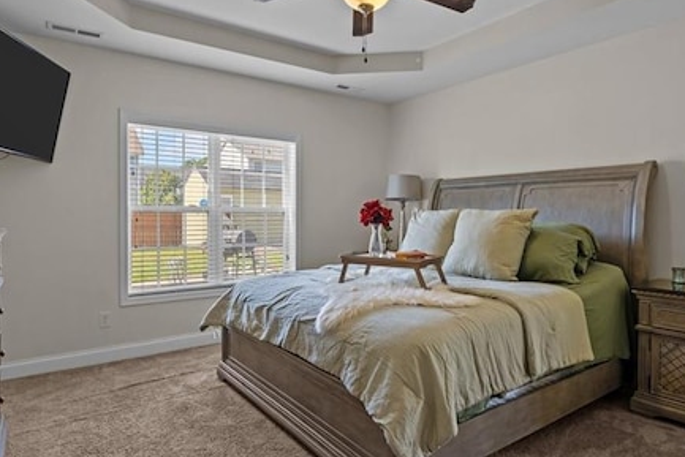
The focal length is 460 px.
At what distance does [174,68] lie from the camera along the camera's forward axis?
4245mm

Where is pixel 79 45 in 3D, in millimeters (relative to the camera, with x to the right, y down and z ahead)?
(-2043, -1440, 3808)

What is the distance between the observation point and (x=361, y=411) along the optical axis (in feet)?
6.72

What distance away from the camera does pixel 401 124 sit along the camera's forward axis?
5447 millimetres

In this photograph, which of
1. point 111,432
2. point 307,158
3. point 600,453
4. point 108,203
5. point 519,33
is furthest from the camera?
point 307,158

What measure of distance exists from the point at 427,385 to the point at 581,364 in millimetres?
1350

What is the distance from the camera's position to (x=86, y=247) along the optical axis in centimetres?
394

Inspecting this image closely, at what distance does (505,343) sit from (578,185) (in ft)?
6.49

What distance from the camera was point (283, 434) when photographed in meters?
2.62

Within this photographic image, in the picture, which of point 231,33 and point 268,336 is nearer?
point 268,336

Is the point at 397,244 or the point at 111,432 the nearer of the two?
the point at 111,432

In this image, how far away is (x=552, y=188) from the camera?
370 centimetres

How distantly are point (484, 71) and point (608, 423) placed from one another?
309cm

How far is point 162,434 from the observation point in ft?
8.78

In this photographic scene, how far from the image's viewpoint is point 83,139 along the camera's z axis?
12.8 feet

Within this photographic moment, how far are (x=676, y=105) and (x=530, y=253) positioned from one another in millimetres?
1445

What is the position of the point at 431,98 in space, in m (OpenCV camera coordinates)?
(0.99, -1.43, 5.04)

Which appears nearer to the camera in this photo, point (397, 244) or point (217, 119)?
point (217, 119)

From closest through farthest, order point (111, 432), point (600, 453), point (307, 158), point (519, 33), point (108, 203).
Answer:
point (600, 453) < point (111, 432) < point (519, 33) < point (108, 203) < point (307, 158)

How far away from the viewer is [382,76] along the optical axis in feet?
14.6

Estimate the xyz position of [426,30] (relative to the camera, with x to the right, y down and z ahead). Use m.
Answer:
(0.69, -1.62, 3.74)

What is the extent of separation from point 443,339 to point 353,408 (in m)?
0.54

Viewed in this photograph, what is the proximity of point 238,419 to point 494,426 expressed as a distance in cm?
151
